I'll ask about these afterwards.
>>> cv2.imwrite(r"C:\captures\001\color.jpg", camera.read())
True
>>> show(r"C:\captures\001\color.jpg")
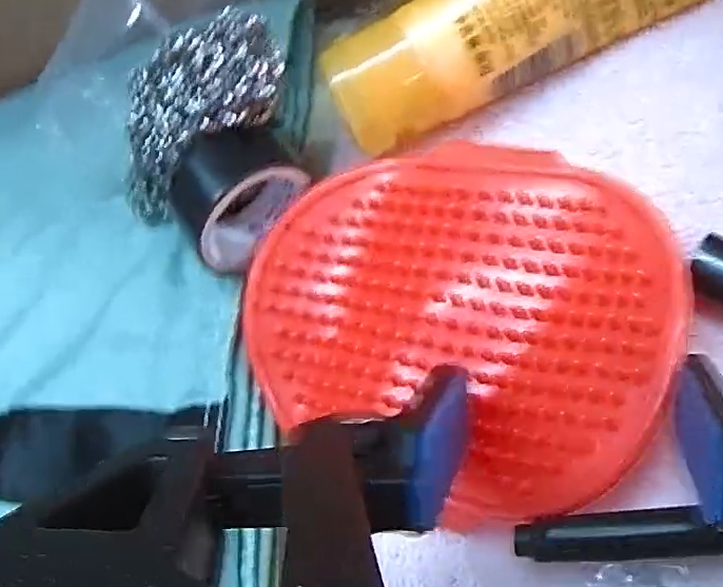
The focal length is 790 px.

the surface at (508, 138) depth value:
20.8 centimetres.
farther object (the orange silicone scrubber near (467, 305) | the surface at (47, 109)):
The surface at (47, 109).
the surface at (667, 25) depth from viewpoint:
20.7 centimetres.
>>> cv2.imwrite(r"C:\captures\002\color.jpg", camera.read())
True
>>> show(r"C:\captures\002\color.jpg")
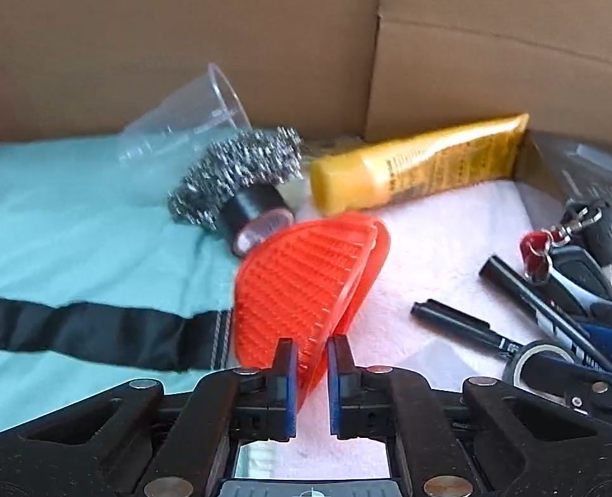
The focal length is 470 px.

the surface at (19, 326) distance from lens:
22.2 centimetres.
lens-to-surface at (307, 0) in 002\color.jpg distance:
25.3 centimetres.
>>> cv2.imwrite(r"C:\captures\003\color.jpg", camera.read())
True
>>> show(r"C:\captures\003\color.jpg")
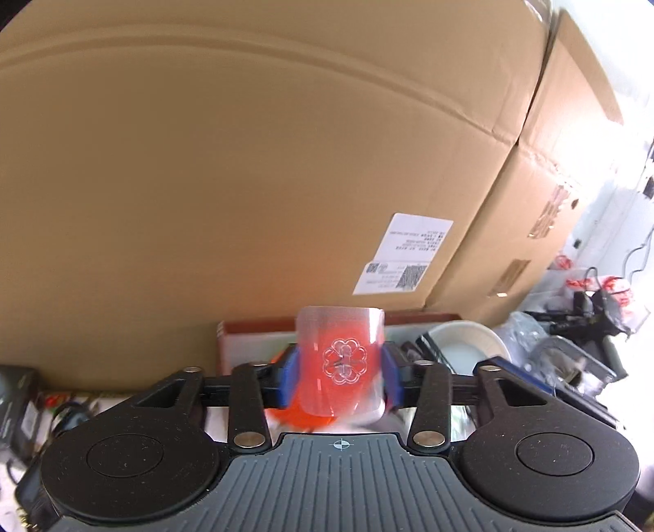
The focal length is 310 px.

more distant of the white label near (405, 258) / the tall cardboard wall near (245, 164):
The white label.
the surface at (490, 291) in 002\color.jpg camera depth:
24.5 centimetres.
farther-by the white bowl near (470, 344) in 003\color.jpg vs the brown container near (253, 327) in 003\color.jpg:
5.7 centimetres.
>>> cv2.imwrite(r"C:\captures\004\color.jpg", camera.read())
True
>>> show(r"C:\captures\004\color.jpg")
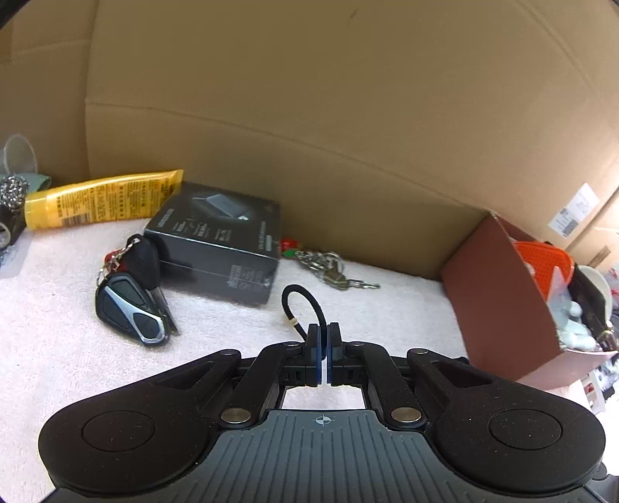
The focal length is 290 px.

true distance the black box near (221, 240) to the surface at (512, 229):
34.6 centimetres.
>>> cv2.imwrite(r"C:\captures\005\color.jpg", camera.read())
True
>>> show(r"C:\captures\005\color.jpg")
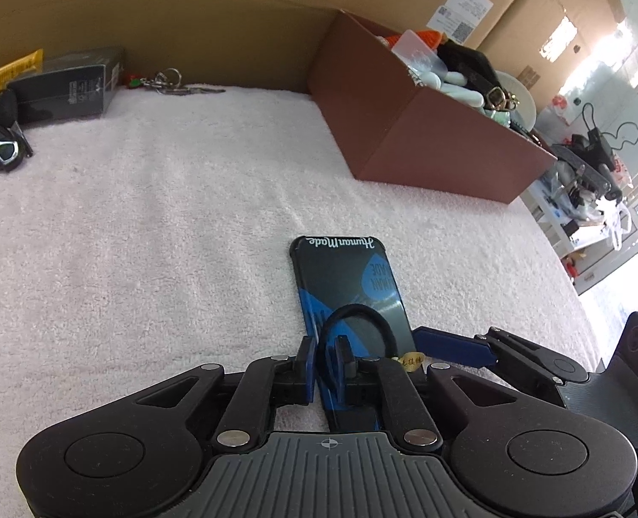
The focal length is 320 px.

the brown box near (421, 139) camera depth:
24.6 centimetres.
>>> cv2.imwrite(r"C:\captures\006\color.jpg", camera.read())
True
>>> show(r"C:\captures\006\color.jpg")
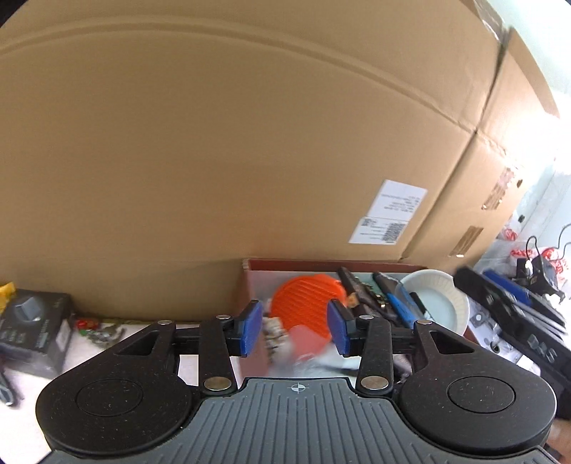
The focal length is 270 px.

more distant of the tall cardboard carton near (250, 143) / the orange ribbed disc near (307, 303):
The orange ribbed disc.
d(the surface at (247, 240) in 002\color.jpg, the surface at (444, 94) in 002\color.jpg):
16.1 centimetres.
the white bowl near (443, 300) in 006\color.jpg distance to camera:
33.3 centimetres.
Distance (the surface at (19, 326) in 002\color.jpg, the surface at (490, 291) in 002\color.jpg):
25.8 centimetres.
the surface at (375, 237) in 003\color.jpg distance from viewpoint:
25.1 centimetres.
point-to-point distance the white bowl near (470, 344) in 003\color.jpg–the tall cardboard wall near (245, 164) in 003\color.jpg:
29.3 centimetres.
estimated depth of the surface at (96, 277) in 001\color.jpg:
26.0 centimetres.
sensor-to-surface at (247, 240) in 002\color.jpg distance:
24.7 centimetres.
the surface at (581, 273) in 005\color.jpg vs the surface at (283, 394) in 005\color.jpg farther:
The surface at (581, 273) in 005\color.jpg.
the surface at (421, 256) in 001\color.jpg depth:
17.7 centimetres.
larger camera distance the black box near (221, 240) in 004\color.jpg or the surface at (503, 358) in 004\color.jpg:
The surface at (503, 358) in 004\color.jpg.
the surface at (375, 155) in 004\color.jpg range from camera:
24.1 centimetres.
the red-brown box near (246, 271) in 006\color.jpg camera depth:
26.7 centimetres.
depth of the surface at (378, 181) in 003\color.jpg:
21.6 centimetres.
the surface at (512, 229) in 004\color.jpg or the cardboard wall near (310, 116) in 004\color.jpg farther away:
The surface at (512, 229) in 004\color.jpg.
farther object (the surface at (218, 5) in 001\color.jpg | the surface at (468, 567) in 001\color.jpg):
The surface at (218, 5) in 001\color.jpg.
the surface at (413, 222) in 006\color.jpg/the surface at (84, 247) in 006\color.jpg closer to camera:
The surface at (84, 247) in 006\color.jpg.
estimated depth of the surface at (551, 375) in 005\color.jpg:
14.4 centimetres.
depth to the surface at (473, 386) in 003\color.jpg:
8.5 centimetres.
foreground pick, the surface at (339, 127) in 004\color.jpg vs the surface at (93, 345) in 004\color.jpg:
The surface at (93, 345) in 004\color.jpg.
